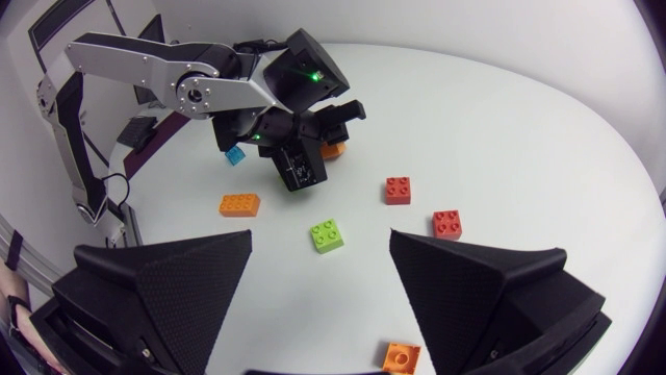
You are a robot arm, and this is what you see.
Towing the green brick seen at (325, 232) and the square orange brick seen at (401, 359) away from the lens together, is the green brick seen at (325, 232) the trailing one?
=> no
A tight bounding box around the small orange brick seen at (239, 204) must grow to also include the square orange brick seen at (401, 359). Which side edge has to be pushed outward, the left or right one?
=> right
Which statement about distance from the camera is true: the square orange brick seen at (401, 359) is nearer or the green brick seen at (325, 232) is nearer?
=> the square orange brick is nearer
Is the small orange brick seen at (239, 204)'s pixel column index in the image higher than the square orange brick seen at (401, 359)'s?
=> no
